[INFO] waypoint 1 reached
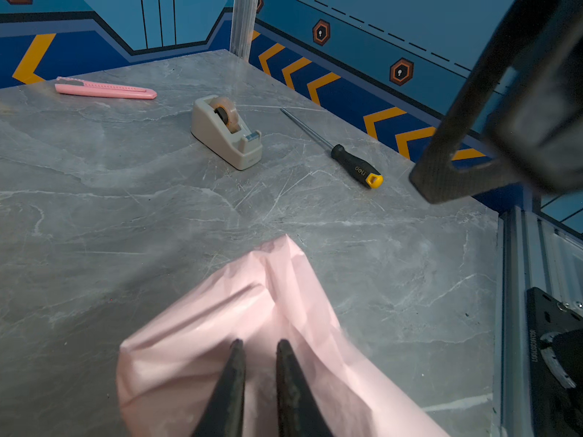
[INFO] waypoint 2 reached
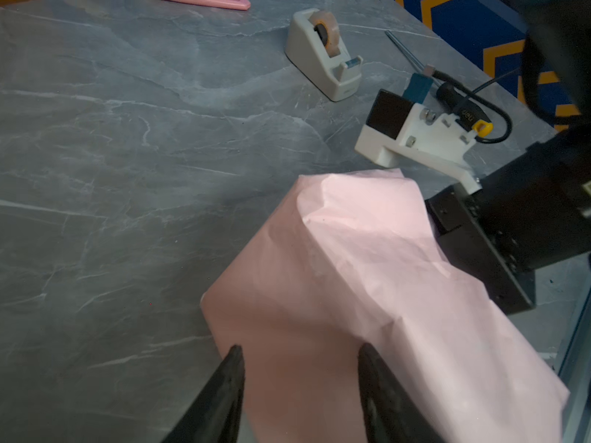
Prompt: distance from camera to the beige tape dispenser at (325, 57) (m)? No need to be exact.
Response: 0.33

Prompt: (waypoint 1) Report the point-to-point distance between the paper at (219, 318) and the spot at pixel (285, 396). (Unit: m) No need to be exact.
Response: 0.04

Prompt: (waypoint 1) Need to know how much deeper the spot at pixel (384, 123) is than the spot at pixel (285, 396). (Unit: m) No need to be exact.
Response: 0.52

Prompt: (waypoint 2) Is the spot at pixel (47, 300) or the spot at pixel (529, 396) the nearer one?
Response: spot at pixel (529, 396)

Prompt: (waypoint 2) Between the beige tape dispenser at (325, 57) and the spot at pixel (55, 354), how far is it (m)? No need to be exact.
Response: 0.39

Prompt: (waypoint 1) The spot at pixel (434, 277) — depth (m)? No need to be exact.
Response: 0.35

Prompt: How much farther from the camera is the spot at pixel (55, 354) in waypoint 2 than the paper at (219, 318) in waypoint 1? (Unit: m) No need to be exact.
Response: 0.09

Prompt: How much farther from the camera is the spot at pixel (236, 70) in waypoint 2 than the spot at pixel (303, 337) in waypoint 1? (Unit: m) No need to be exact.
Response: 0.23

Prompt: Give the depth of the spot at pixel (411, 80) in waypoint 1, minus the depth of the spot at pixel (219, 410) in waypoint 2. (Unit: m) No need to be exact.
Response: 0.46

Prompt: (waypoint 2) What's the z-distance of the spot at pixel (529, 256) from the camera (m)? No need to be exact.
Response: 0.13

